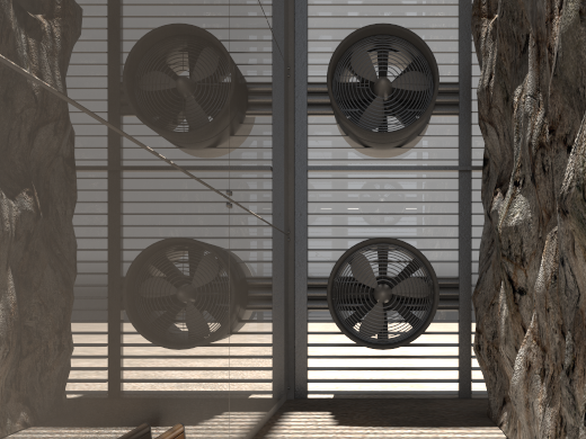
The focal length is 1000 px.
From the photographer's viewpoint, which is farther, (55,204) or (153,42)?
(153,42)

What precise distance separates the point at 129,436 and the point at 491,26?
27.8ft

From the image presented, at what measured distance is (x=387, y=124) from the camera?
15.4 metres

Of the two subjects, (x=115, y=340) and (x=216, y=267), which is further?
(x=216, y=267)

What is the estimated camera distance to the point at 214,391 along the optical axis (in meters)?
8.57

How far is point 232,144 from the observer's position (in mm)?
9777

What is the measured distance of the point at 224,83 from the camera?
30.6 feet

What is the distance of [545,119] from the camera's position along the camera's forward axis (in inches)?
345

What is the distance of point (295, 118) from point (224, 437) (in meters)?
7.60

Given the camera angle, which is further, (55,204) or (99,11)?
(99,11)

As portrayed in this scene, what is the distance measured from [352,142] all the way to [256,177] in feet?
14.8

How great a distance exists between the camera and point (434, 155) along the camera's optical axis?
15679 mm

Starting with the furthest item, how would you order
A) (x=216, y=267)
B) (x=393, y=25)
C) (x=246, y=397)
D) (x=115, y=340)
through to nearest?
(x=393, y=25) > (x=246, y=397) > (x=216, y=267) > (x=115, y=340)

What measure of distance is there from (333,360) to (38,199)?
11.6m

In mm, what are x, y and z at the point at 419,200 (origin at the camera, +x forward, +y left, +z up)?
(15644, -1991, 293)

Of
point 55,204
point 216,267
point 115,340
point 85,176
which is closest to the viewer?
point 55,204

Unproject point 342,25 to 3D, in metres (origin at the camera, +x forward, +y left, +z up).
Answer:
(15.96, -0.78, 3.04)

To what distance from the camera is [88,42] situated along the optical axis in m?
5.06

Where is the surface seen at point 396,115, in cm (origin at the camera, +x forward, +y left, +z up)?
(1565, -161, 162)

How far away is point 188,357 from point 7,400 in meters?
3.59

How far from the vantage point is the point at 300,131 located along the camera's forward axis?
620 inches

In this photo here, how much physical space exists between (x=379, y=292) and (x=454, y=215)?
215 cm

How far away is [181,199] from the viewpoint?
729cm
